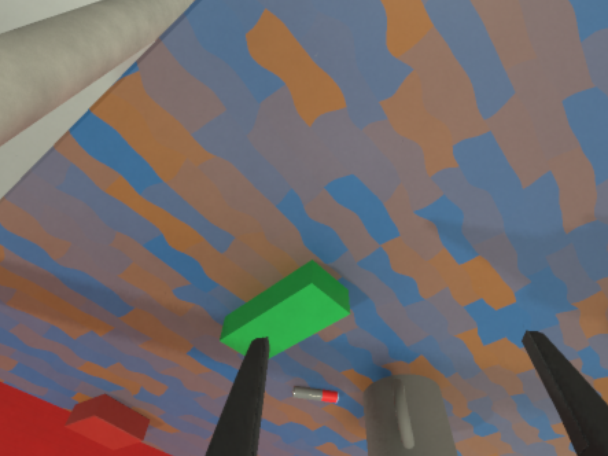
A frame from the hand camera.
- range to the block seen at [288, 311]: 10.7in
- range to the battery seen at [314, 394]: 14.4in
- range to point [487, 453]: 18.0in
- range to the mug seen at [424, 427]: 12.5in
- range to point [257, 105]: 8.1in
- range to point [470, 165]: 8.8in
- Distance (the mug seen at [424, 427], point [461, 455]): 8.1in
- Euclidean point [257, 105]–the battery seen at [314, 394]: 10.9in
